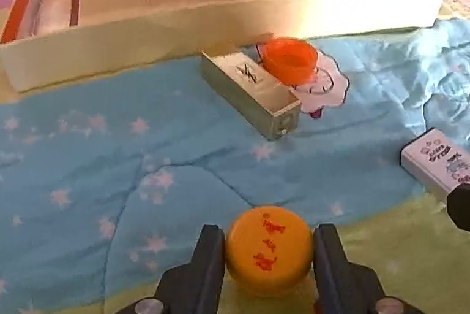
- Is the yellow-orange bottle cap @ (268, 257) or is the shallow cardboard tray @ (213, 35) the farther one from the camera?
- the shallow cardboard tray
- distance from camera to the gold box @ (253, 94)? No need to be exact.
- 17 centimeters
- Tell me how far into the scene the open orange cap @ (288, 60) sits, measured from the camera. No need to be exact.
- 20 centimeters
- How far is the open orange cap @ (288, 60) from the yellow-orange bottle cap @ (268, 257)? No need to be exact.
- 12 centimeters
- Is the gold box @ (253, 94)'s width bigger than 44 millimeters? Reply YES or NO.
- NO
